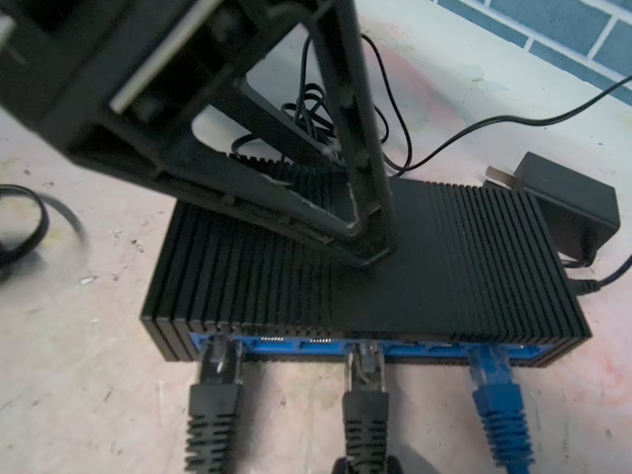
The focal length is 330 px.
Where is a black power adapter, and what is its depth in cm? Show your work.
Pixel: (576, 200)
Opposite edges: (522, 160), (607, 239)
Size in pixels = √((607 - 522)² + (239 - 160)²) = 116 px
Real size ≈ 5.5 cm
Distance = focal length × real size / size in pixels = 330 × 5.5 / 116 = 15.6 cm
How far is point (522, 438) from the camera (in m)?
0.10
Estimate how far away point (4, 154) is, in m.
0.14
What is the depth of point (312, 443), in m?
0.10
